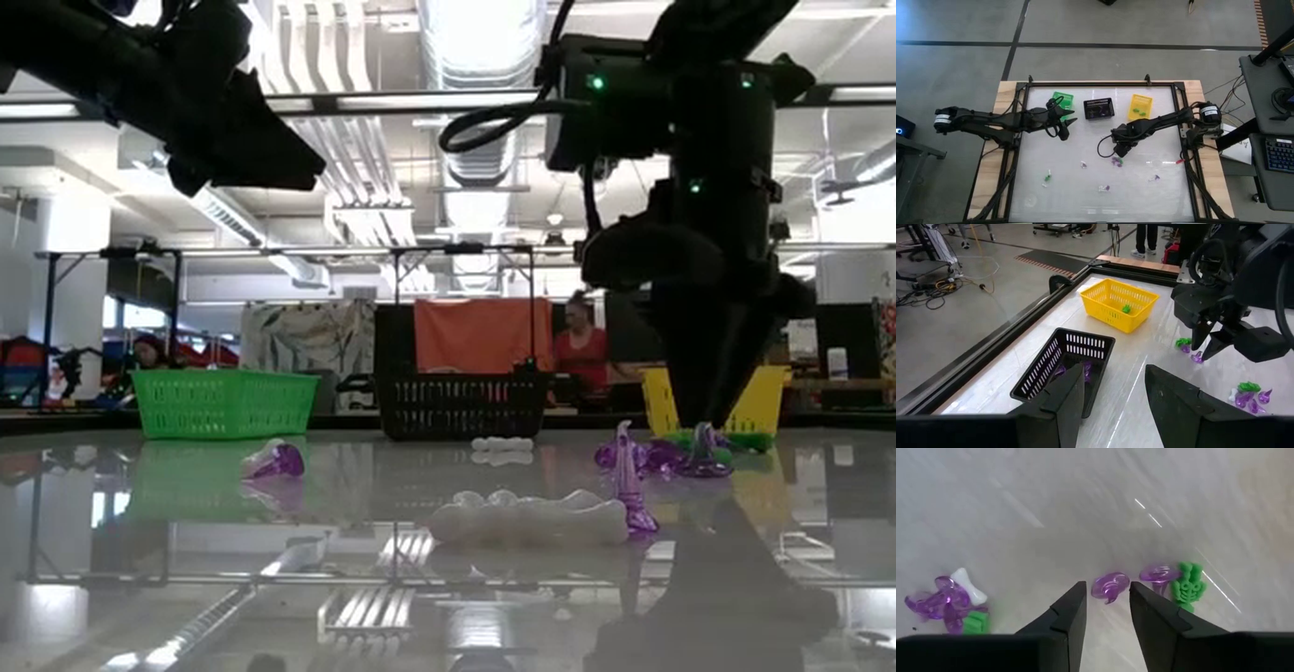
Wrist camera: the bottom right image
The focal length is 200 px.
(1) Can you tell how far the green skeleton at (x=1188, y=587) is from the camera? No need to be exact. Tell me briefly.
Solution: The depth is 0.11 meters.
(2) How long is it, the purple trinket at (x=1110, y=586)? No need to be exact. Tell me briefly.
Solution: Estimated 0.02 meters.
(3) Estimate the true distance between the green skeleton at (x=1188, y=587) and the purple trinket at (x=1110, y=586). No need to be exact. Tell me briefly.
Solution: It comes to 0.04 meters.
